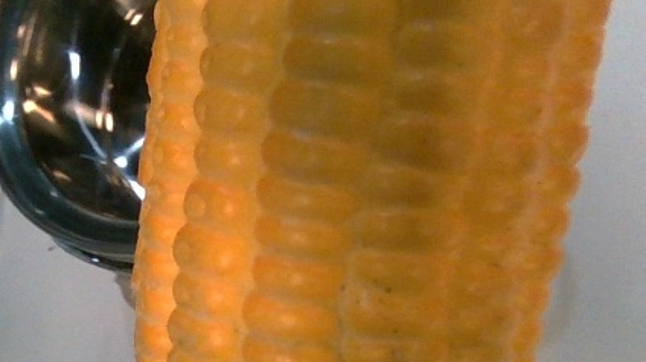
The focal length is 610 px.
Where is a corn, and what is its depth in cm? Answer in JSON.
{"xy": [367, 265], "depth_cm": 5.8}
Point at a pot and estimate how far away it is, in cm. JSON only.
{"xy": [61, 69], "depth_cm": 37.1}
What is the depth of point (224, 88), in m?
0.06
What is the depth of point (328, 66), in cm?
5.7
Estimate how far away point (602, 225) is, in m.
0.30
